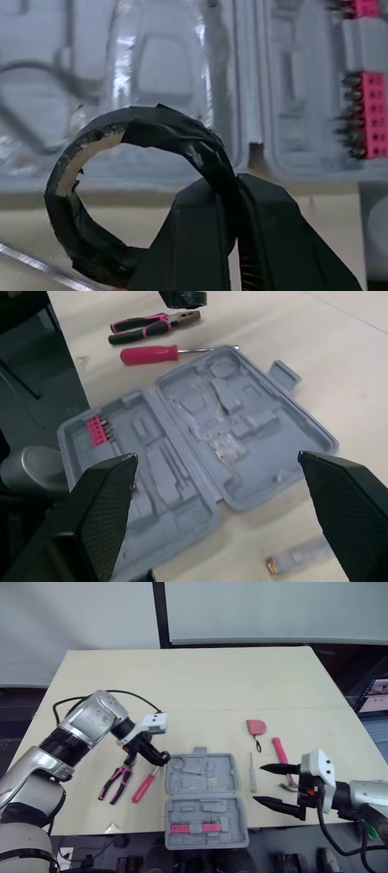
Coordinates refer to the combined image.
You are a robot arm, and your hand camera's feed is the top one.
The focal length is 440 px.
Given 15 cm, is point (174, 118) nearer the camera than that?
A) No
B) Yes
B

Would the black tape roll at (66, 217) be farther from the viewpoint than point (210, 78)?
A) No
B) Yes
A

Could you check if point (175, 12) is closer to the camera than 10 cm?
A) No
B) Yes
A

